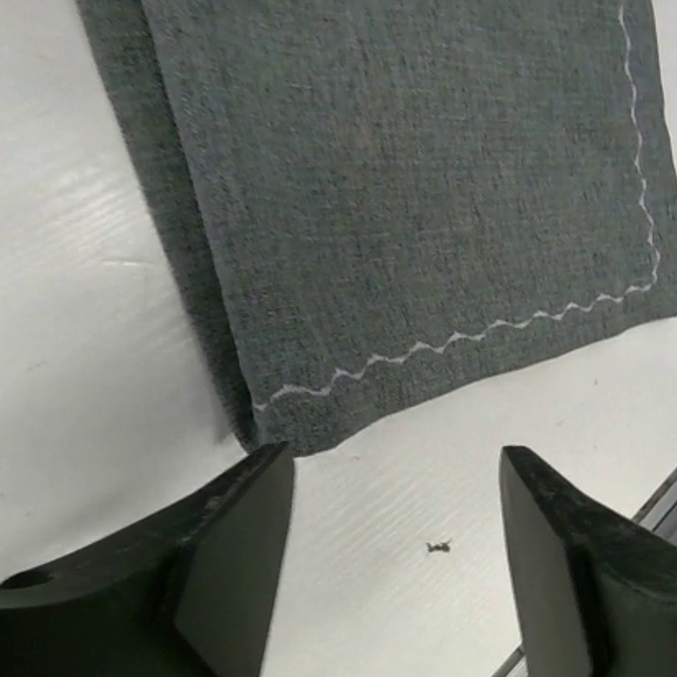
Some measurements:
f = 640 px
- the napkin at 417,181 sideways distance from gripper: Right by 0.5 cm.
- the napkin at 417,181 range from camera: 24.6 cm.
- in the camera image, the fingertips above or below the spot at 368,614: Above.
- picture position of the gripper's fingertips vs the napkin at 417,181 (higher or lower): Lower.
